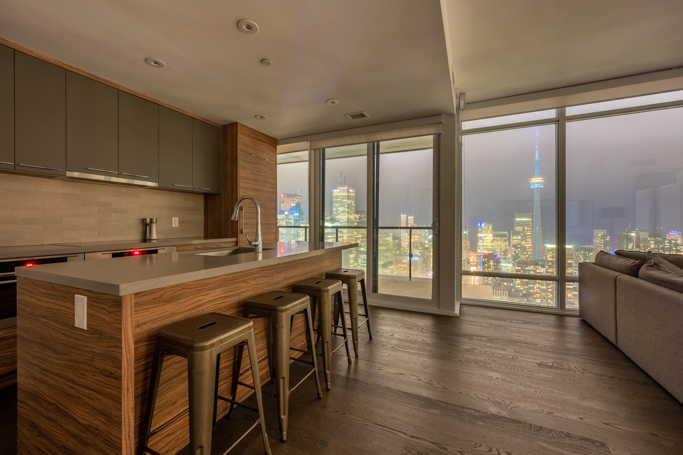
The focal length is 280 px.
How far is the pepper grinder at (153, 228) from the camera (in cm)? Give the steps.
Edges: (152, 218), (152, 239)
True size ≈ 25.4 cm
Size in pixels = 239 - 218 = 21 px
Distance = focal length × true size / size in pixels = 280 × 25.4 / 21 = 338.7 cm
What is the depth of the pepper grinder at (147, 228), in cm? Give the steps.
Edges: (148, 217), (148, 239)
True size ≈ 25.7 cm
Size in pixels = 239 - 217 = 22 px
Distance = focal length × true size / size in pixels = 280 × 25.7 / 22 = 327.1 cm
